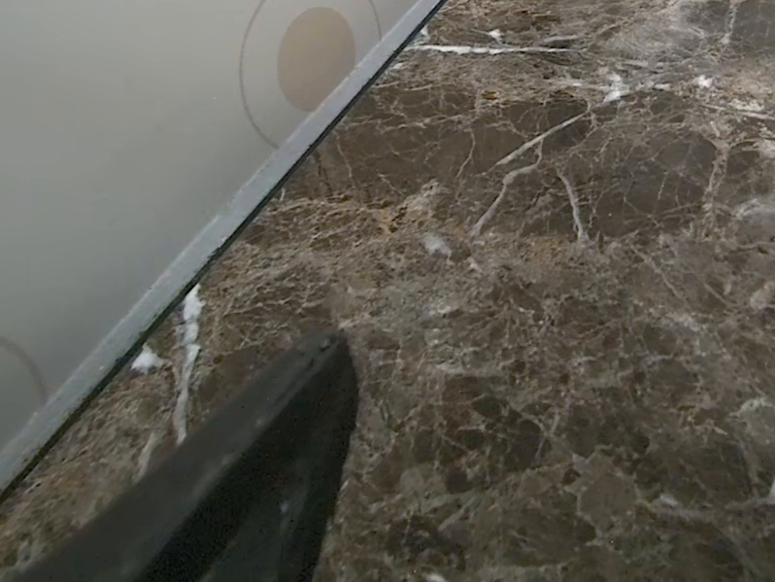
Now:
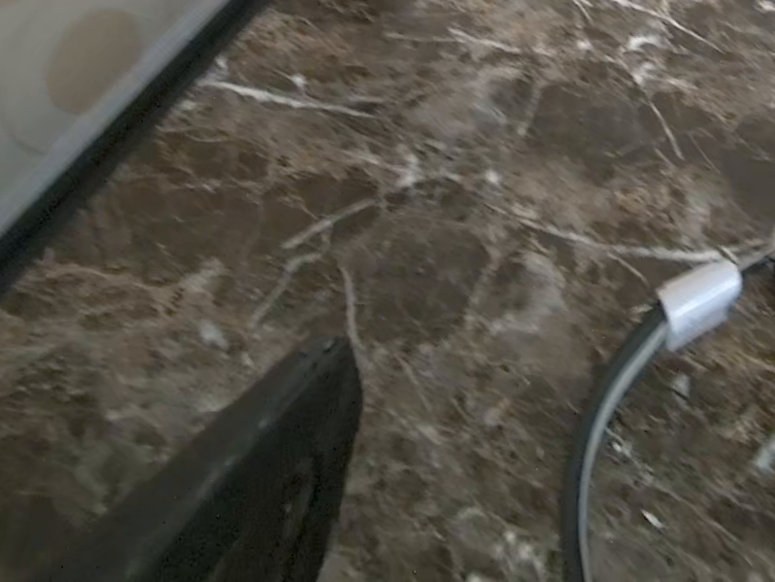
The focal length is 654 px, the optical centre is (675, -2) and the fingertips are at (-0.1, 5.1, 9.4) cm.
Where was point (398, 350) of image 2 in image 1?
[633, 242]
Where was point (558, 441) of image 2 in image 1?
out of view
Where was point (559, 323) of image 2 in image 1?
out of view
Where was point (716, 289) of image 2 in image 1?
out of view
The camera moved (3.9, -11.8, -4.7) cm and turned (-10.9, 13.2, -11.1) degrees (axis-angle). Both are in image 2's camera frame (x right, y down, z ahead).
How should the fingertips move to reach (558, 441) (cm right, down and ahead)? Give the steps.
In image 1: out of view, so can't triangulate
Estimated depth ~ 28.1 cm
Right of the camera ~ -5.0 cm
Down from the camera ~ 17.8 cm
From the fingertips = (right, down, depth) - fingertips = (-5.0, 17.8, 28.1) - (-0.1, 5.1, 9.4) = (-4.9, 12.7, 18.7) cm
Between the fingers? no
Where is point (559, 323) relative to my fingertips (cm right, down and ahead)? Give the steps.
In image 1: out of view, so can't triangulate
Estimated depth ~ 31.3 cm
Right of the camera ~ -5.5 cm
Down from the camera ~ 14.5 cm
From the fingertips = (right, down, depth) - fingertips = (-5.5, 14.5, 31.3) - (-0.1, 5.1, 9.4) = (-5.4, 9.4, 21.9) cm
Between the fingers? no
